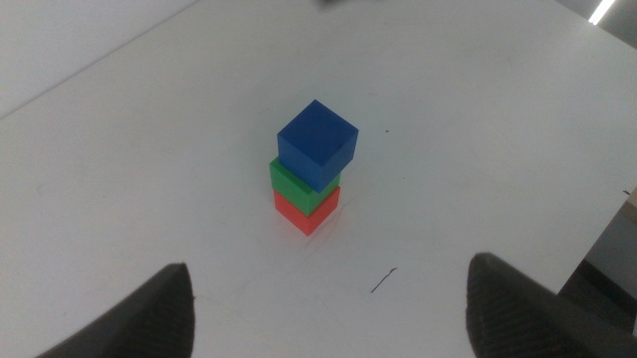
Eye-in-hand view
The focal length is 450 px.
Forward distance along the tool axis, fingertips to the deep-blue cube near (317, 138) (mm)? 268 mm
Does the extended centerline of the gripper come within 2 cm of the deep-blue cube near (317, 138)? no
